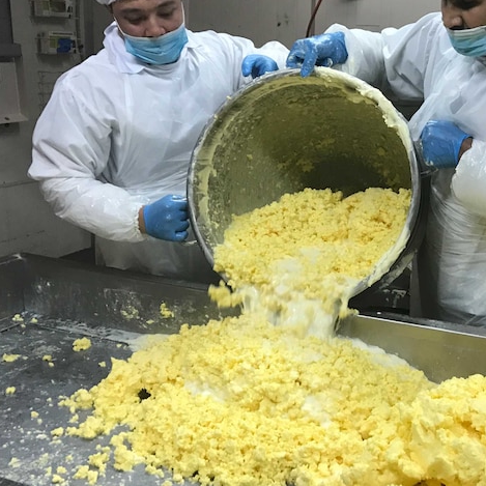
Estimate depth: the blue face mask near (158,47).
about 1.81 m
